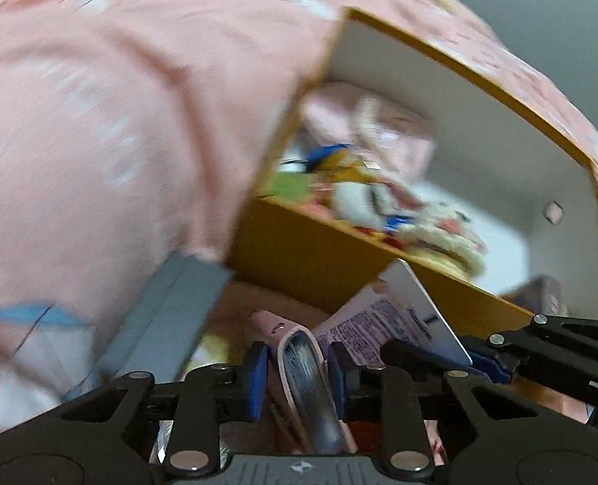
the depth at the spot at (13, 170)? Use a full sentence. In camera coordinates, the spot at (13, 170) has a depth of 11.1 centimeters.
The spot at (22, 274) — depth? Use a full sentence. From the viewpoint of this photo, the spot at (22, 274) is 11.4 centimeters away.
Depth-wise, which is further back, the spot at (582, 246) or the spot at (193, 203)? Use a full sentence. When the spot at (582, 246) and the spot at (193, 203) are compared by camera distance, the farther is the spot at (582, 246).
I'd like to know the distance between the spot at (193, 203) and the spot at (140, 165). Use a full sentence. distance from the spot at (193, 203) to the spot at (140, 165) is roughly 5.3 centimeters
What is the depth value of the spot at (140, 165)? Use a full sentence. Along the camera's viewing axis, the spot at (140, 165) is 16.6 centimeters out.
